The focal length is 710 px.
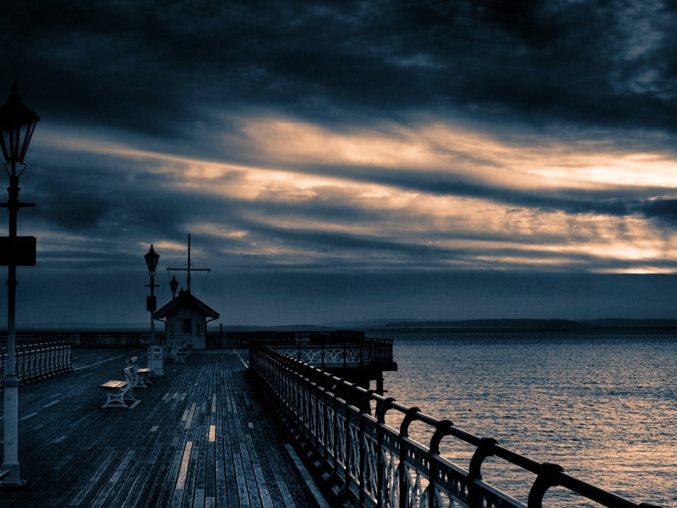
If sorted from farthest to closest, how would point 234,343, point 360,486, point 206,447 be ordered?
point 234,343 → point 206,447 → point 360,486

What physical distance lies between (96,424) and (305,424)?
17.0ft

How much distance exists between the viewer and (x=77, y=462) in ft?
36.1

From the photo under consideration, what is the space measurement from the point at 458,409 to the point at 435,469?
133 ft

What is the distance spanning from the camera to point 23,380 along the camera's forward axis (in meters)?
25.7

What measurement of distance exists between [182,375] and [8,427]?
21.1 metres

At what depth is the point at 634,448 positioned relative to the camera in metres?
34.5

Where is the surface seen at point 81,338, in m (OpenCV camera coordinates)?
(-23.93, 7.91, 64.72)

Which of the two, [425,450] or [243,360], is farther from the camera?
[243,360]

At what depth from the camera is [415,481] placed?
6302 millimetres

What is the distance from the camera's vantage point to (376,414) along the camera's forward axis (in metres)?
7.38

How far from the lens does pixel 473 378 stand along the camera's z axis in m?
72.1

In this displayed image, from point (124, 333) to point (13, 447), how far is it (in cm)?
6061

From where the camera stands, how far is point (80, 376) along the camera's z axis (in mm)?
28749

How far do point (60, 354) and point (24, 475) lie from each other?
76.0ft

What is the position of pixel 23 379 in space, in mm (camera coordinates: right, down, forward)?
(-11726, 4694, 25753)

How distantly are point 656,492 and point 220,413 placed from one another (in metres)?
16.6

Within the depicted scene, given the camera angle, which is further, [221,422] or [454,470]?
[221,422]

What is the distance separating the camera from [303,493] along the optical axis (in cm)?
917

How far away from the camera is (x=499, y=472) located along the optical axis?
85.6 ft

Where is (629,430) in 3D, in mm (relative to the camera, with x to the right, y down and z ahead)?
(16091, 9839, 40148)

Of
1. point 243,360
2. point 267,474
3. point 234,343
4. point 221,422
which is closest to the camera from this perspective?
point 267,474

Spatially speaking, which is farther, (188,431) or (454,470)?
(188,431)
